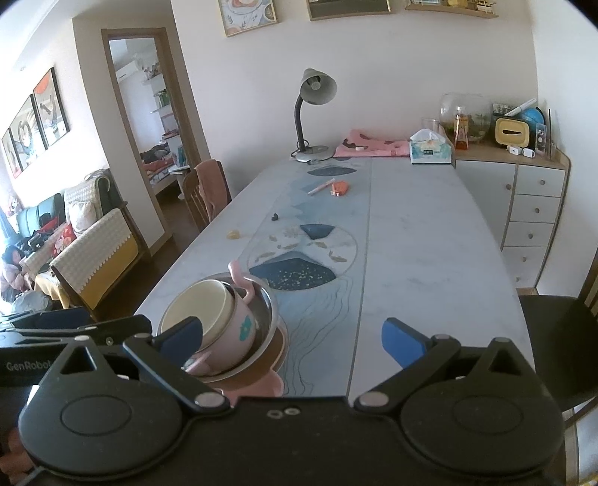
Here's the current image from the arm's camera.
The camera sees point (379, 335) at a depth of 15.8 in.
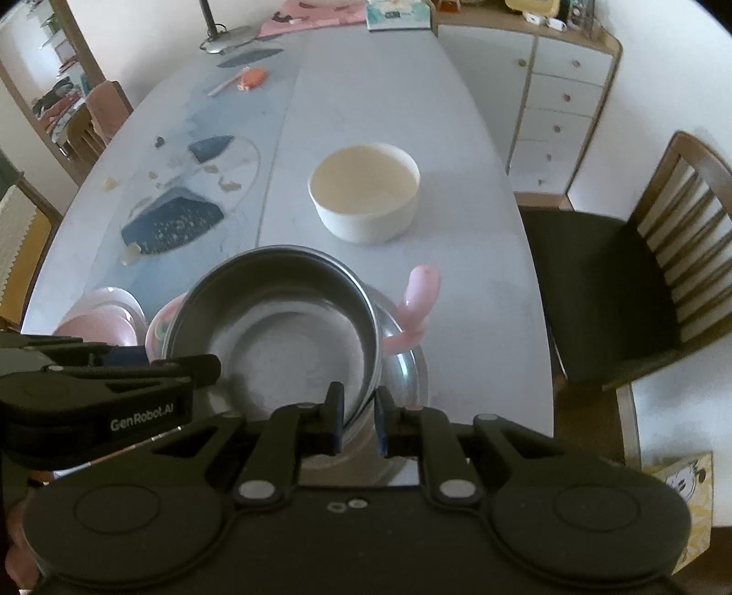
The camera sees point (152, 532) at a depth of 1.5 in.
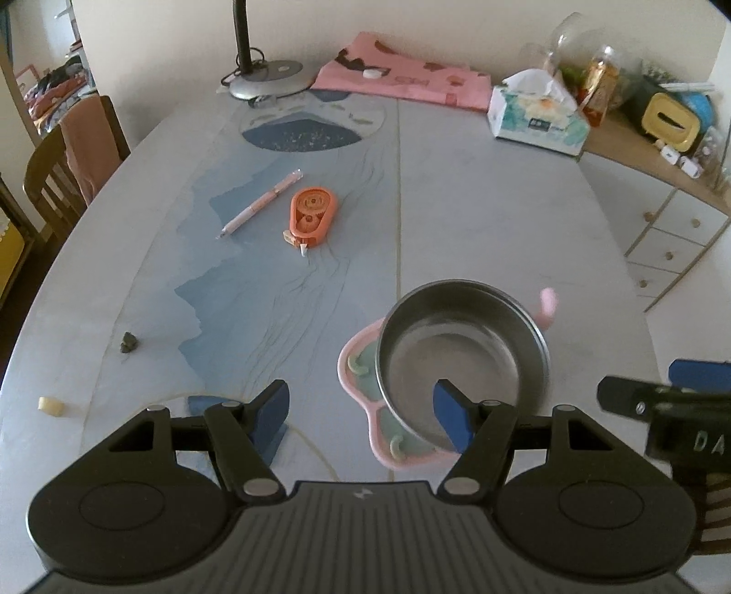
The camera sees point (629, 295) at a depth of 12.9 in.
